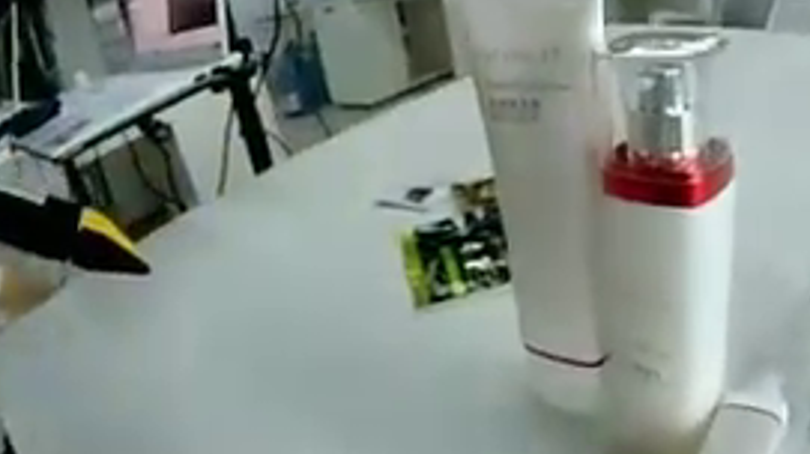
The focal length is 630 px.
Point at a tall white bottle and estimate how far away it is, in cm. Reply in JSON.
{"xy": [665, 240], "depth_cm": 19.6}
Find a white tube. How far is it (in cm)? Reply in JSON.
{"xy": [524, 31], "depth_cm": 20.6}
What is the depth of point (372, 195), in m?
0.568
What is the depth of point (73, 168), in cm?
139.4
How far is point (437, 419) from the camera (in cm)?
30.3
